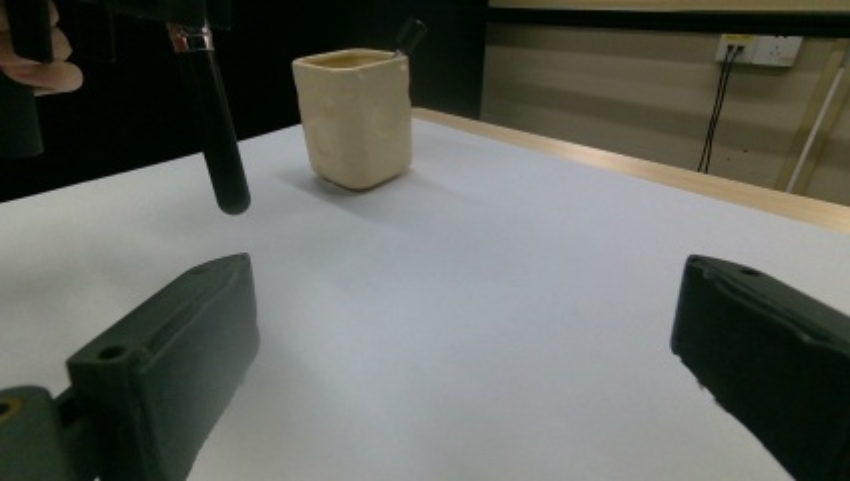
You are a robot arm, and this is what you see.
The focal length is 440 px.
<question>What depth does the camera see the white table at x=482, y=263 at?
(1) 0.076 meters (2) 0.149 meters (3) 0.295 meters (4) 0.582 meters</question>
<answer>3</answer>
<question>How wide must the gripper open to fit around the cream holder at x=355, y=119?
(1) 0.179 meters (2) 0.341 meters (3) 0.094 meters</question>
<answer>3</answer>
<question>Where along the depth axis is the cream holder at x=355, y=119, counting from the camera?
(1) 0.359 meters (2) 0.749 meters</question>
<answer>1</answer>
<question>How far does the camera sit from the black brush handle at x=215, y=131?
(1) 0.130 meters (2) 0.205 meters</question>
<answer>2</answer>
